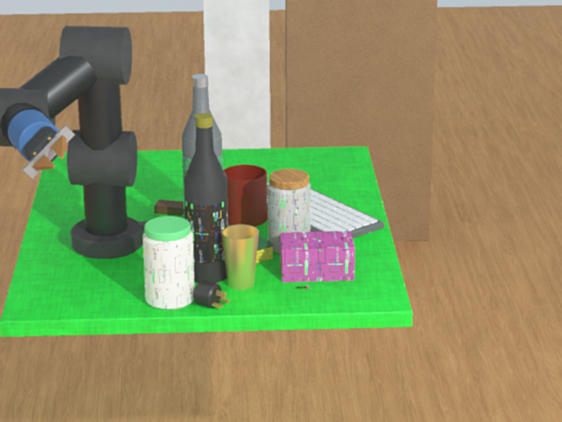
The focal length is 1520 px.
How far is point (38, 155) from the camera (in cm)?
246.2
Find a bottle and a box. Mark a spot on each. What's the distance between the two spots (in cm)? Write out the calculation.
Bottle: at (206, 204), depth ≈ 262.9 cm
Box: at (317, 256), depth ≈ 267.5 cm
Difference across the image ≈ 21.3 cm
Depth difference = 267.5 − 262.9 = 4.6 cm
Distance = √(difference across the image² + depth difference²) = √(21.3² + 4.6²) = 21.8 cm
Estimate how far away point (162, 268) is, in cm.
255.7
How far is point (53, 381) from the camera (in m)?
3.945
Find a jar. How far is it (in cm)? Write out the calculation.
Position in the image: (288, 204)
Edges: (268, 211), (310, 211)
Size in the image = 310 − 268 = 42 px
Physical size ≈ 7.7 cm
Distance = focal length × physical size / size in the image = 1520 × 7.7 / 42 = 278.7 cm
